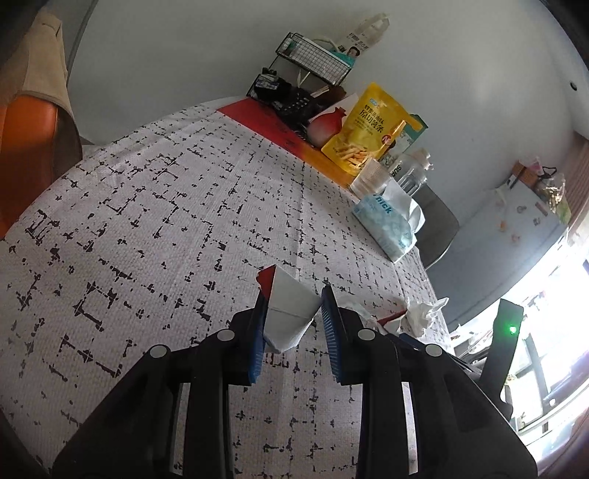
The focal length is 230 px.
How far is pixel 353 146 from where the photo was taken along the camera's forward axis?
24.48 inches

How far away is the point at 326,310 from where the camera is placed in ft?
0.332

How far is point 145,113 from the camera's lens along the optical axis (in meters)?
0.763

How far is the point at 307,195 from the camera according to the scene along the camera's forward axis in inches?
14.92

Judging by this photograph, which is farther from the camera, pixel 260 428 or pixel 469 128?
pixel 469 128

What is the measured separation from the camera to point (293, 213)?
31.1 centimetres

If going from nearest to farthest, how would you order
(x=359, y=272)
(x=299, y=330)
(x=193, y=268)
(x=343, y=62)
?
(x=299, y=330)
(x=193, y=268)
(x=359, y=272)
(x=343, y=62)

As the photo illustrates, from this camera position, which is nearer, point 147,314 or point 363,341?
point 363,341

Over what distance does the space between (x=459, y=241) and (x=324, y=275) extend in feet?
4.328

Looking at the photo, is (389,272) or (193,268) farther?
(389,272)

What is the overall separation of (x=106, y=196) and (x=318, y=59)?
76.3 cm

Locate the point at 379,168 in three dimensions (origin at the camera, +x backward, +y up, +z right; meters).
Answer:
(-0.515, 0.167, 0.211)

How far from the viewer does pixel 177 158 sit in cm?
24.1

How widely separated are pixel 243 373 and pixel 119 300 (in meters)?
0.109

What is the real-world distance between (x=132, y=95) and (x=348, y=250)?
44.85 inches

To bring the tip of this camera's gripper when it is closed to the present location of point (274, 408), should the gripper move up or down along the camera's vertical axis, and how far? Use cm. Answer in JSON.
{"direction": "down", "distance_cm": 8.5}

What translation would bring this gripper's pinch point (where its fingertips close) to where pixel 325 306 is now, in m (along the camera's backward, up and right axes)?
(0.026, 0.001, 0.016)

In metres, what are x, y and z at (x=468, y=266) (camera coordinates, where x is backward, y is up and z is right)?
(-1.016, -0.172, 1.009)

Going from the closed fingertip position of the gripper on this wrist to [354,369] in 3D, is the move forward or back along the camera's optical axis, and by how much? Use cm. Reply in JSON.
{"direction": "back", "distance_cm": 6.5}

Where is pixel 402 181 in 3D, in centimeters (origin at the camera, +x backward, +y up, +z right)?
(-62.5, 16.8, 33.5)

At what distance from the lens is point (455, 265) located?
3.621 ft

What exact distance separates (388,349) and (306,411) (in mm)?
116

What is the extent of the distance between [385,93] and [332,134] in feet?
0.716

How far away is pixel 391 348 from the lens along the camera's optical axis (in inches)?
2.66

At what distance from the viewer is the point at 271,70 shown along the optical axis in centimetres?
70.8

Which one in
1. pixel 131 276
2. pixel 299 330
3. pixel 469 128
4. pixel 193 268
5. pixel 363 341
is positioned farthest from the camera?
pixel 469 128

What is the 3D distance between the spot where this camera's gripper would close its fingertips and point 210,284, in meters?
0.074
